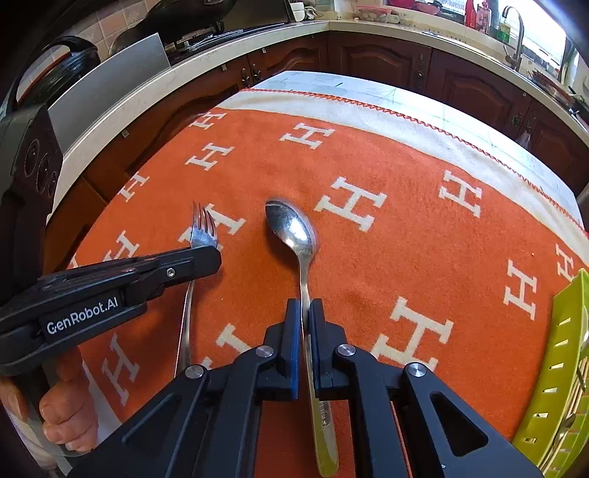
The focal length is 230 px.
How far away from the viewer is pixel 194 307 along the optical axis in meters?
0.15

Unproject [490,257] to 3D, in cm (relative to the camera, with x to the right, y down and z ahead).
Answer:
(15.8, 0.5, 14.3)

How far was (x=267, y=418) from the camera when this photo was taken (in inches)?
4.28

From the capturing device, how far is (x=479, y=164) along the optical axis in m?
0.20

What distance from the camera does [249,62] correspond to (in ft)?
1.21

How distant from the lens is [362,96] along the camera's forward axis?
0.933 ft

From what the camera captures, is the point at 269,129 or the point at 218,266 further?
the point at 269,129

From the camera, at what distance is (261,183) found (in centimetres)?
19.7

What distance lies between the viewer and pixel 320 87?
312mm

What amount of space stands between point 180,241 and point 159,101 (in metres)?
0.29

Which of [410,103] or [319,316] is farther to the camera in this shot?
[410,103]

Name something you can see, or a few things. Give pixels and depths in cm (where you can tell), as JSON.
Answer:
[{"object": "green tray", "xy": [563, 353]}, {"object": "spoon", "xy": [295, 228], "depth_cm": 15.0}]

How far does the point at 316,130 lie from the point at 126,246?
245 millimetres

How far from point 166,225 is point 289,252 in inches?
4.99

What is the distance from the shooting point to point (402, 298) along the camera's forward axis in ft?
0.45

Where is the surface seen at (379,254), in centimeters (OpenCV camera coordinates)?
(5.3, 0.3, 15.4)

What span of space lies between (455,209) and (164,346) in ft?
0.87

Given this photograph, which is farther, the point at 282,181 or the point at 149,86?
the point at 149,86
